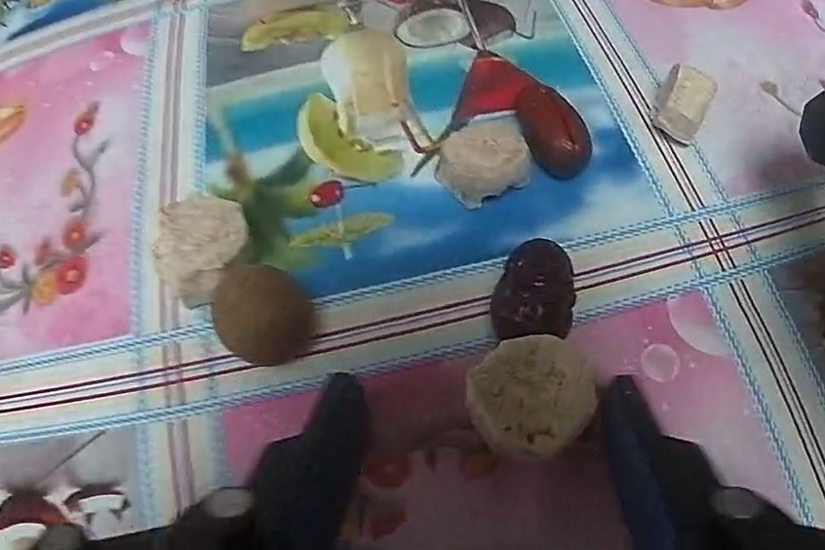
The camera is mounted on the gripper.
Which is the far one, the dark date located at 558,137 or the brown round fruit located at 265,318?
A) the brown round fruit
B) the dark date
B) the dark date
